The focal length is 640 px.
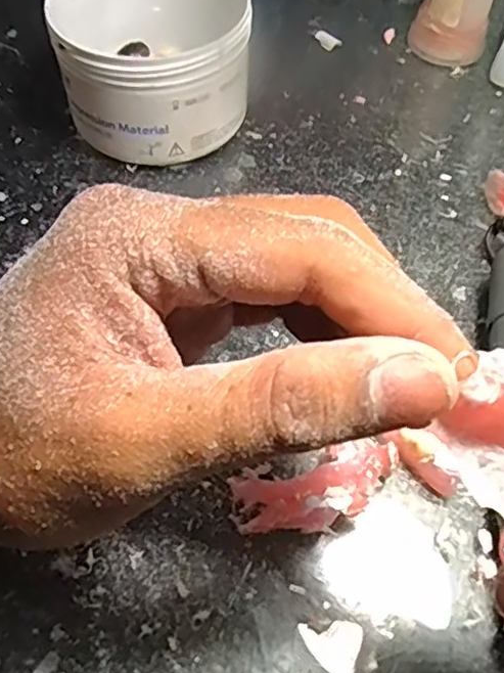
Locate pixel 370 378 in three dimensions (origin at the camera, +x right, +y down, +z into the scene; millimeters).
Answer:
(22, 8, 119)

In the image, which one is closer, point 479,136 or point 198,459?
point 198,459

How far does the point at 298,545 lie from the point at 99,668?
0.07 metres

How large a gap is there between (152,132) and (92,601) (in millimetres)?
197

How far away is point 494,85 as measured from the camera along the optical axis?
13.97 inches

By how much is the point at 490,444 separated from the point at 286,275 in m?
0.05

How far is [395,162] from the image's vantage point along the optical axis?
31.8 cm

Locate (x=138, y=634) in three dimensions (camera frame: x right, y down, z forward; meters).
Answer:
(-0.035, 0.091, 0.199)

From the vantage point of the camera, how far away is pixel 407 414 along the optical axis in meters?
0.12

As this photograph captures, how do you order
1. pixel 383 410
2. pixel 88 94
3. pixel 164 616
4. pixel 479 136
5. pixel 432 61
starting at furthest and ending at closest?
pixel 432 61 → pixel 479 136 → pixel 88 94 → pixel 164 616 → pixel 383 410

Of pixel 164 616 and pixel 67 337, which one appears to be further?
pixel 164 616

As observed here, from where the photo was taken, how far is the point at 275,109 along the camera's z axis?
33.7 centimetres

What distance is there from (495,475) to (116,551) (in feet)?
0.43

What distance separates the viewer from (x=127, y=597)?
0.20m

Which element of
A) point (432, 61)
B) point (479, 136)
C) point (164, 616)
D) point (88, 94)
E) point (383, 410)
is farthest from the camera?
point (432, 61)

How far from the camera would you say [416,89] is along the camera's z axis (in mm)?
354

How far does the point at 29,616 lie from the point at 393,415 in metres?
0.14

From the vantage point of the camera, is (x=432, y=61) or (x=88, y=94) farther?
(x=432, y=61)

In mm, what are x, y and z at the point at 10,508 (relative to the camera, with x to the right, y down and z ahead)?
(-50, 36, 135)

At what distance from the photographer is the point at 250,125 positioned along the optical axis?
330 millimetres

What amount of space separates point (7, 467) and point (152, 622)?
94 millimetres

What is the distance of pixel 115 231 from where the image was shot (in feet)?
0.42

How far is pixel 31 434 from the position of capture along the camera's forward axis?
0.423ft
